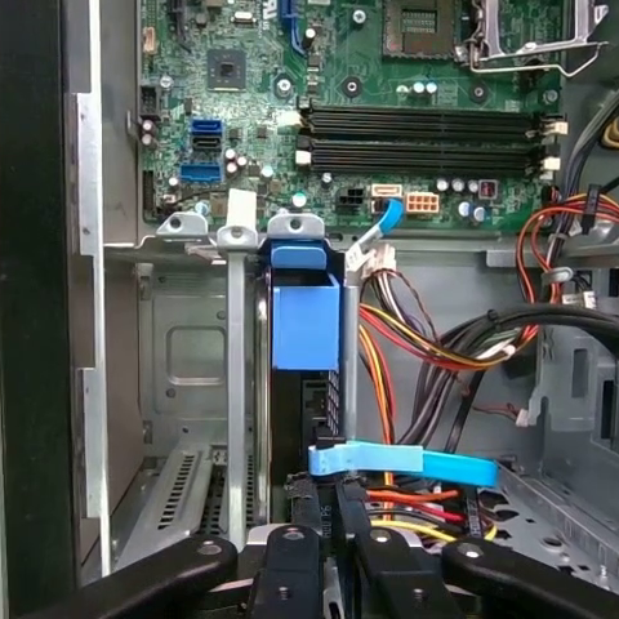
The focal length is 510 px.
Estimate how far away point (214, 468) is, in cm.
28.0
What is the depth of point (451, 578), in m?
0.106
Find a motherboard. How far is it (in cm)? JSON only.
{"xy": [334, 108], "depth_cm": 28.7}
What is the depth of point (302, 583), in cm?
9.2
